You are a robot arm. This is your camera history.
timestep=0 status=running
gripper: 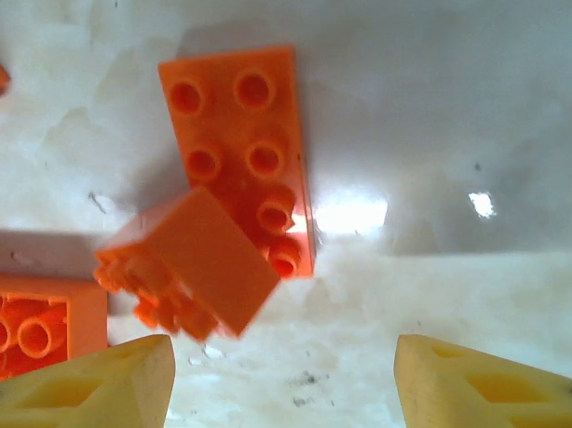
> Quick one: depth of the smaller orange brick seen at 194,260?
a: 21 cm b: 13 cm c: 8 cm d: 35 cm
c: 8 cm
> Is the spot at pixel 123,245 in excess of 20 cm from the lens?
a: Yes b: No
b: No
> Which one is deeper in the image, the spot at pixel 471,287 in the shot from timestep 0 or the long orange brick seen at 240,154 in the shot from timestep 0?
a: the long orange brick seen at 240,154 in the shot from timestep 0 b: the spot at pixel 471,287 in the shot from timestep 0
b: the spot at pixel 471,287 in the shot from timestep 0
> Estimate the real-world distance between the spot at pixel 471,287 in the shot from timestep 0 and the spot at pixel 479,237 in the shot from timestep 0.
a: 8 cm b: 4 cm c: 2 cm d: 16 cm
c: 2 cm
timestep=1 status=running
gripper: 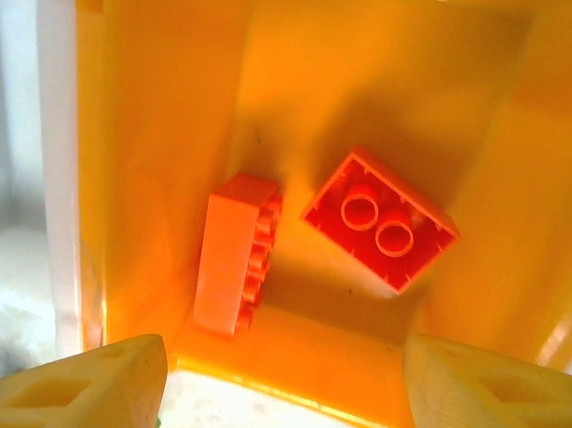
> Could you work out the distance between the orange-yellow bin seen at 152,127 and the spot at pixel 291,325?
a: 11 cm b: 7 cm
a: 11 cm
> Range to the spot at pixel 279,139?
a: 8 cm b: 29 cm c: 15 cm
c: 15 cm
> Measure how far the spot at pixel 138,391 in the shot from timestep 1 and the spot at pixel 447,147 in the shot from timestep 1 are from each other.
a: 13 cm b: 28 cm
a: 13 cm
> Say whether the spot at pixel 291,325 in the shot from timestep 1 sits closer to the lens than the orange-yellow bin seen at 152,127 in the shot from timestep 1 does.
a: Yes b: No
b: No
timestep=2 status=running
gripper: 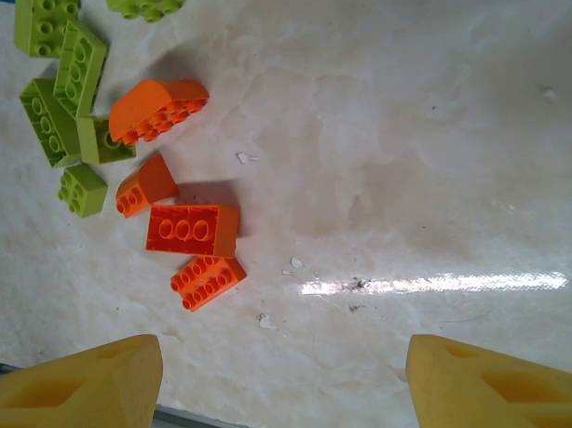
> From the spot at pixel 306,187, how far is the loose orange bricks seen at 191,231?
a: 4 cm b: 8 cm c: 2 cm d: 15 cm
b: 8 cm
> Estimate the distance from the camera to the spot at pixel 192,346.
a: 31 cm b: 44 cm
a: 31 cm
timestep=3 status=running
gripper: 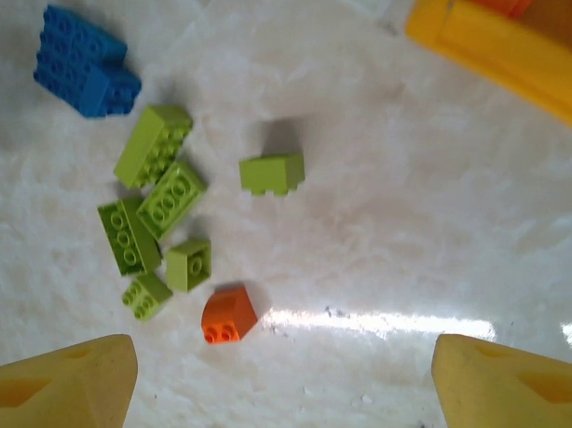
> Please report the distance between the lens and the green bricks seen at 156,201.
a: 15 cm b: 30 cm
b: 30 cm
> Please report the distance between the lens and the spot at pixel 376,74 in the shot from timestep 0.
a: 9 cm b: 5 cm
a: 9 cm
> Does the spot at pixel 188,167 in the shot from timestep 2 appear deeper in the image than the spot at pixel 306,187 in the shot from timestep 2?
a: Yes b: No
a: Yes
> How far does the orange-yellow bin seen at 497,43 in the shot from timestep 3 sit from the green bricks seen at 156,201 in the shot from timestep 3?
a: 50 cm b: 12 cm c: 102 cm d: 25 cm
d: 25 cm
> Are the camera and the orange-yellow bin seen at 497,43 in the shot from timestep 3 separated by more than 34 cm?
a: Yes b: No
b: No
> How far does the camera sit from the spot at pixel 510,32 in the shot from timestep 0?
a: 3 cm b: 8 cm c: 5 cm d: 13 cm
b: 8 cm
